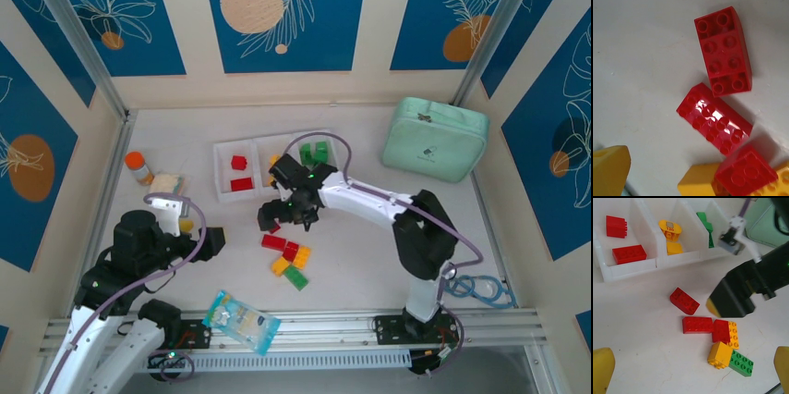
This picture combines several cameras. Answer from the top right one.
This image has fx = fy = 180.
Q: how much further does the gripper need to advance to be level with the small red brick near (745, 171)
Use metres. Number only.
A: 0.039
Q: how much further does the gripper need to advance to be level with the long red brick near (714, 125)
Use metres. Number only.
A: 0.058
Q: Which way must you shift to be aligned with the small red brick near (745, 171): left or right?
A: right
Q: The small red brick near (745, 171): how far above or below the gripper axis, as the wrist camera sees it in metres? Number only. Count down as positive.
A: +0.060
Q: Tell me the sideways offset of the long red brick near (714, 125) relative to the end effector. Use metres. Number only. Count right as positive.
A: -0.002
